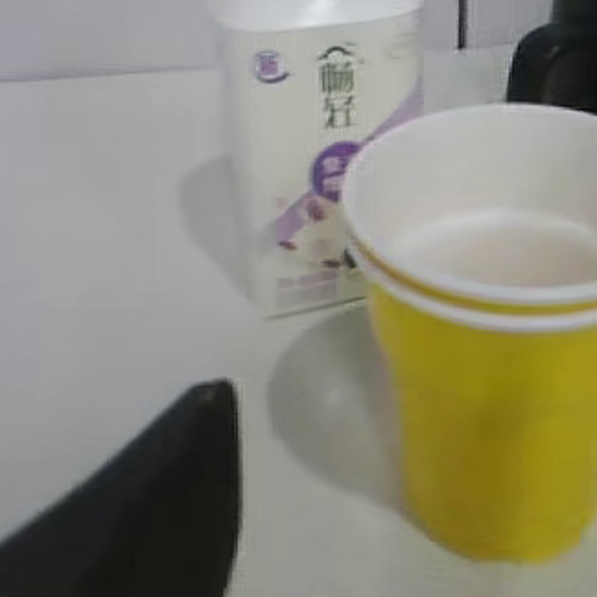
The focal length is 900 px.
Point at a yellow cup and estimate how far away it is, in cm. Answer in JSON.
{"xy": [516, 328], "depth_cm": 15.5}
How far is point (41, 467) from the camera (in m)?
0.225
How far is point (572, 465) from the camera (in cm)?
18.6
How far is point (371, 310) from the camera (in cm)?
18.1
